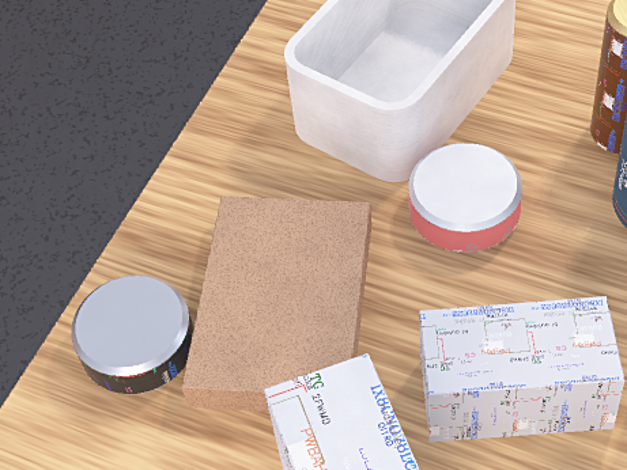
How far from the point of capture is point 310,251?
89.7 cm

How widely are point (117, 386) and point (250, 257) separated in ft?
0.441

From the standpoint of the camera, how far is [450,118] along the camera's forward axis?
973 mm

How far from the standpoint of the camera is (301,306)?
2.853 ft

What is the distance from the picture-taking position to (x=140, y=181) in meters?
2.108

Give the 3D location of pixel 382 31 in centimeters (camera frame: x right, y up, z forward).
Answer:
(6.0, 17.7, 106.2)

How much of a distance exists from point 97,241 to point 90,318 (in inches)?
46.70

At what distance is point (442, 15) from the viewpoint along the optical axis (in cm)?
106.4

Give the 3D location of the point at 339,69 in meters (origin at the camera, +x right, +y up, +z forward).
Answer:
(0.022, 0.139, 1.027)

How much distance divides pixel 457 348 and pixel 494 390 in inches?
1.49

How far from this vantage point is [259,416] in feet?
2.799

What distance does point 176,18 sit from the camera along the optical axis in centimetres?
234.3

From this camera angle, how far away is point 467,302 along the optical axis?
89.4 centimetres
